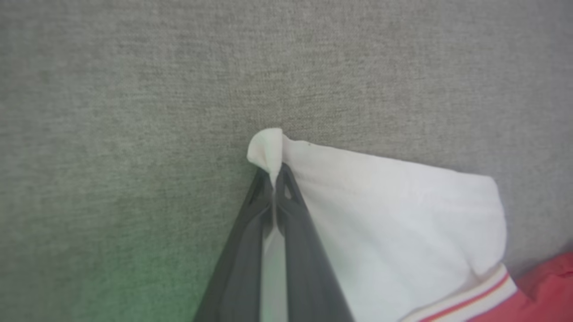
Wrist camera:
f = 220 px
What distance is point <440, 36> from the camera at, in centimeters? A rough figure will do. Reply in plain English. The distance from the camera to point <440, 36> is 10 centimeters.
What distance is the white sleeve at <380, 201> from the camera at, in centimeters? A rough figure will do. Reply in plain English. The distance from the camera to the white sleeve at <380, 201> is 10 centimeters.
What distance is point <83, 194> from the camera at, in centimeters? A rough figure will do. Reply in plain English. The distance from the camera to point <83, 194> is 7 centimeters.
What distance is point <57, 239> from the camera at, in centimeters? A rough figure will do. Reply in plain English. The distance from the camera to point <57, 239> is 7 centimeters.
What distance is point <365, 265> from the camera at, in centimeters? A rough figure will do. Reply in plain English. The distance from the camera to point <365, 265> is 10 centimeters.
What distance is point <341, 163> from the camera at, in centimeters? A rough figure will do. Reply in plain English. The distance from the camera to point <341, 163> is 9 centimeters.
